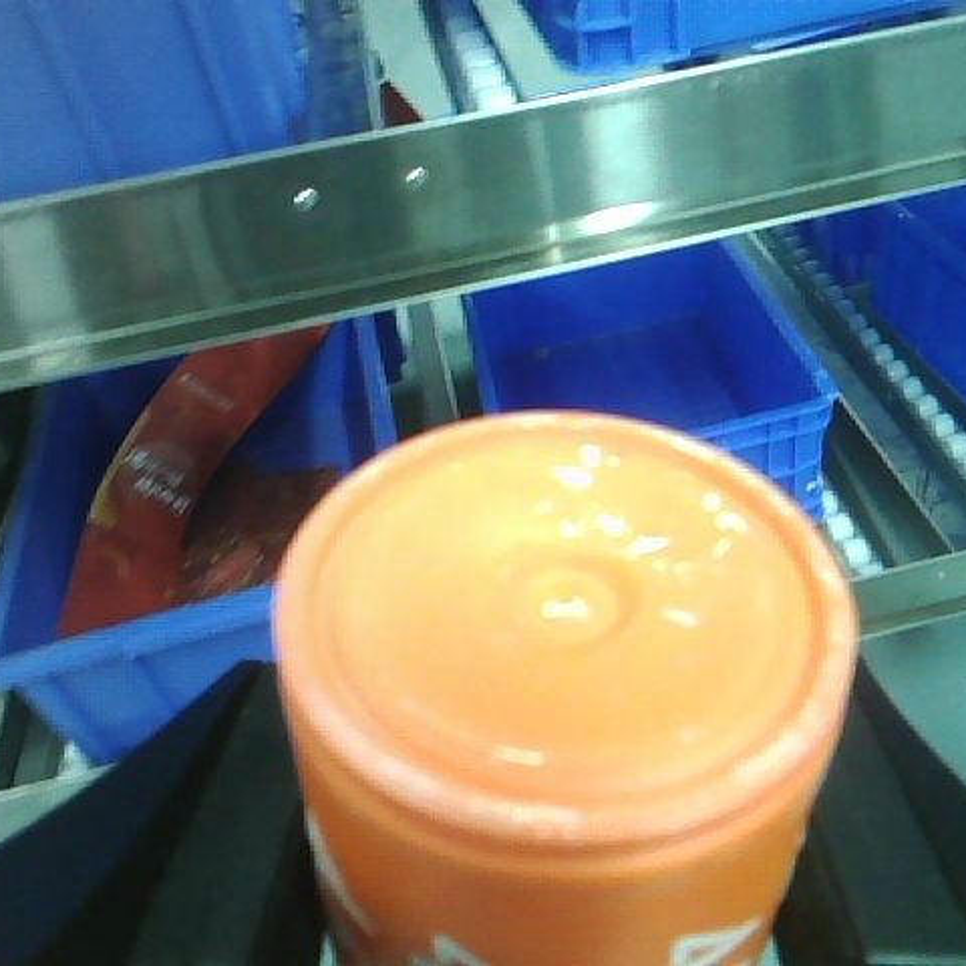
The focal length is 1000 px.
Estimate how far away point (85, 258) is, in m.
0.477
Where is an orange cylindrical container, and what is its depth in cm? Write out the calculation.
Position in the image: (566, 606)
Endpoints: (280, 688), (850, 688)
Size in the image = 850 − 280 = 570 px
Actual size ≈ 4.7 cm
Distance from the camera = focal length × actual size / size in the image = 1000 × 4.7 / 570 = 8.2 cm
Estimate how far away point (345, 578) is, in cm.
9.0
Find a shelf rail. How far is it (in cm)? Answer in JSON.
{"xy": [518, 192], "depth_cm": 53.3}
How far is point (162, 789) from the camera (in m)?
0.088
